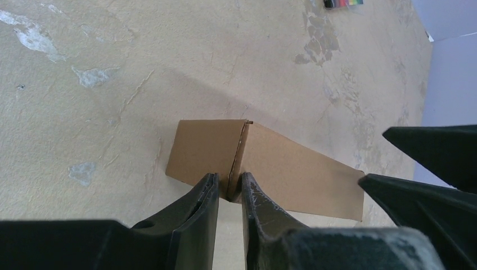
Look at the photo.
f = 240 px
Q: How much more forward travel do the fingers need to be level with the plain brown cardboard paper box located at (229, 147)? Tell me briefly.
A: About 1.6 centimeters, forward only.
